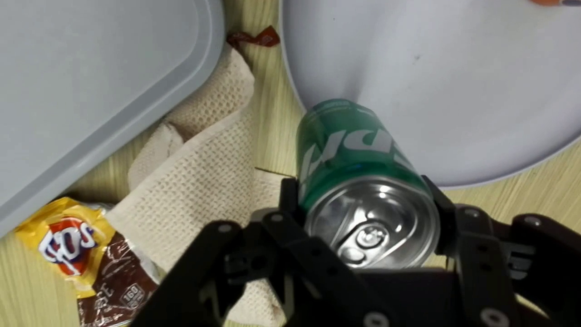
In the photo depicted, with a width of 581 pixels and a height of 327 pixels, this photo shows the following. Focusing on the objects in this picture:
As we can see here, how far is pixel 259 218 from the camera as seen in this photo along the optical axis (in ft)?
0.414

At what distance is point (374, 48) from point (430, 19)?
0.041 m

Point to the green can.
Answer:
(359, 146)

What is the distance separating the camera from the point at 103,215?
10.18 inches

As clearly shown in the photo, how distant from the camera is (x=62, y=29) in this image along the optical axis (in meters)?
0.226

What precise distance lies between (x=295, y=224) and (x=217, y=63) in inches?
5.98

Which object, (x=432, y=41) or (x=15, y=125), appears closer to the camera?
(x=432, y=41)

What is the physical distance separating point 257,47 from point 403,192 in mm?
160

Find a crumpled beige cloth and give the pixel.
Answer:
(200, 182)

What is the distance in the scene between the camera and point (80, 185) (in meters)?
0.287

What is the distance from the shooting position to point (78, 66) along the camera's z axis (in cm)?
23.8

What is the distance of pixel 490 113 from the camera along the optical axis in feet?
0.858

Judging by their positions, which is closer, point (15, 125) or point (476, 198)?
point (15, 125)

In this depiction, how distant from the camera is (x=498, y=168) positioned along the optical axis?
0.916 feet

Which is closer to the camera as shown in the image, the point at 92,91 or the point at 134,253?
the point at 92,91

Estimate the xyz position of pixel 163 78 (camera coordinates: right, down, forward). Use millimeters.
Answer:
(-96, -59, 243)

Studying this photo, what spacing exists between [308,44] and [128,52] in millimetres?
127

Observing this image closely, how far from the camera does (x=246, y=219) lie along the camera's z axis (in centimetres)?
25.6

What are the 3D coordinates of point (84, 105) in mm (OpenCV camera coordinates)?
(-159, -41, 251)

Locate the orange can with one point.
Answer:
[547, 2]
